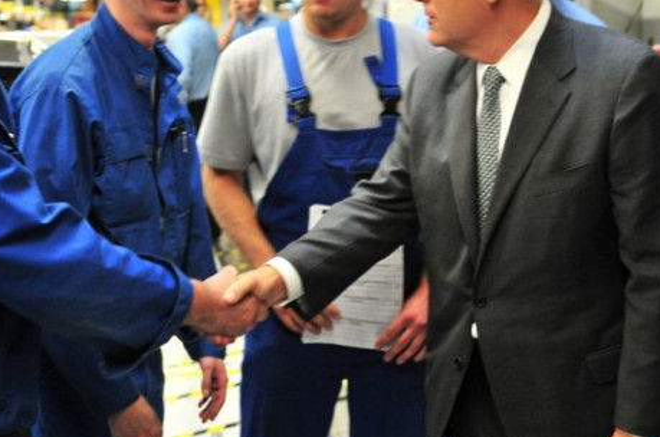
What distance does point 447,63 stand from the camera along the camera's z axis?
245 centimetres

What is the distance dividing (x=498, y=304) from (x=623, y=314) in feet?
0.86

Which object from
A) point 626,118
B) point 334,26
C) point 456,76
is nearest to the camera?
point 626,118

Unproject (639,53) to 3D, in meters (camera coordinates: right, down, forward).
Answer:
(0.63, -0.33, 2.07)

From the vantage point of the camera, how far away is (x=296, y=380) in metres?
3.03

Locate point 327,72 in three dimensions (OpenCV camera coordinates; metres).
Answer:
(-0.01, -0.43, 2.98)

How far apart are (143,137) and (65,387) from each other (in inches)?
25.5

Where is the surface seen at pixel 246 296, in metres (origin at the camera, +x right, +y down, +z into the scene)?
(-0.21, 0.19, 2.54)

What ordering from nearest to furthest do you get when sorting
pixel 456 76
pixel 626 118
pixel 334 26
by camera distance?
pixel 626 118 → pixel 456 76 → pixel 334 26

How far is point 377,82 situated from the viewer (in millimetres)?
2973

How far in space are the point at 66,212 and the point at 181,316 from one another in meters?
0.36

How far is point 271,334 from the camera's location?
118 inches

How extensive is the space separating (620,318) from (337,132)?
1069 millimetres

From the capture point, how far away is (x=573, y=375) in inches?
85.8

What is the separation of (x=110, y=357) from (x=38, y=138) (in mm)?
534

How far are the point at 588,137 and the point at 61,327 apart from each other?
111cm

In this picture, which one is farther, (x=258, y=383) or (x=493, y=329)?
(x=258, y=383)

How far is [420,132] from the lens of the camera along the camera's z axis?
2.42 metres

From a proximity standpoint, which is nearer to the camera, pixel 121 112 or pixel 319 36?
pixel 121 112

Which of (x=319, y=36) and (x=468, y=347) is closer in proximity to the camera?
(x=468, y=347)

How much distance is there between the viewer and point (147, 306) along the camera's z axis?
2.10m

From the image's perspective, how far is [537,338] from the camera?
2174 millimetres

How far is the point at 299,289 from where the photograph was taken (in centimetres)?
257
